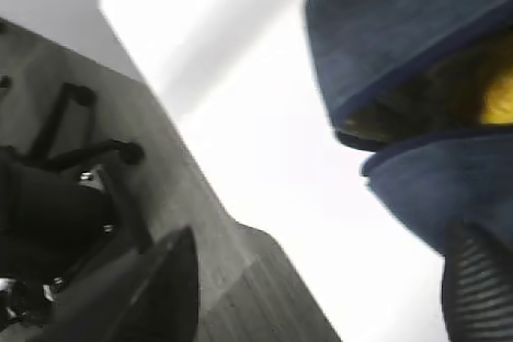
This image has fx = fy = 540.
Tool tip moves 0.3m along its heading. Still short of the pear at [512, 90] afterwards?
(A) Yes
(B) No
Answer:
B
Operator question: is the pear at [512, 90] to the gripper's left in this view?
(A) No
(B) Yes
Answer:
A
